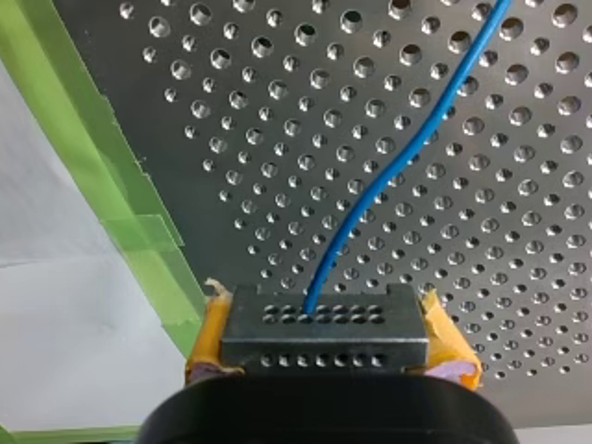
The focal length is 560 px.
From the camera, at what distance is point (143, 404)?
18.20 inches

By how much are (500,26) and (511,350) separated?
0.691 ft

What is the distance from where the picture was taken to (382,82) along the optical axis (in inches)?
9.71

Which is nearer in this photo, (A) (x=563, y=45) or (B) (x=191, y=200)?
(A) (x=563, y=45)

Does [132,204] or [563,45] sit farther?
[132,204]

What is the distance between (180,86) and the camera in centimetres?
26.3

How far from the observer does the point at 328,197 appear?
292 millimetres

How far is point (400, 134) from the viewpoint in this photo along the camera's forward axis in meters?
0.26

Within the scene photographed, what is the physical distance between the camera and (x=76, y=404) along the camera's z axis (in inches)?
18.94

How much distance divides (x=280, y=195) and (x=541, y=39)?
14.2cm

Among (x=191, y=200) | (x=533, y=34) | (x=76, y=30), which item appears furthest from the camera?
(x=191, y=200)

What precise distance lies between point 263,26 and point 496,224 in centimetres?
15.5

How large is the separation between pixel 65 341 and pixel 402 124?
30.3 centimetres

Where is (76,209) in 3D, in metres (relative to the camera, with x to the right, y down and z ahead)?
(-0.126, -0.007, 0.327)

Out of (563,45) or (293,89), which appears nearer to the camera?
(563,45)

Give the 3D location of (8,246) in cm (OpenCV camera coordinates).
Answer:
(-18.3, 1.6, 36.2)

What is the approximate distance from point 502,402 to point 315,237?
19.2 cm

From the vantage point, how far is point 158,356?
411 mm

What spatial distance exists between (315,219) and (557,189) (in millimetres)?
122

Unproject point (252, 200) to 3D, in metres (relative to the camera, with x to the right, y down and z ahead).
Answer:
(-0.023, -0.011, 0.301)

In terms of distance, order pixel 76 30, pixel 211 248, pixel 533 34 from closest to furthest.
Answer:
pixel 533 34 < pixel 76 30 < pixel 211 248

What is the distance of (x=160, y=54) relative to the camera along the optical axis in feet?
0.83

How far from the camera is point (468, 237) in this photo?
11.67 inches
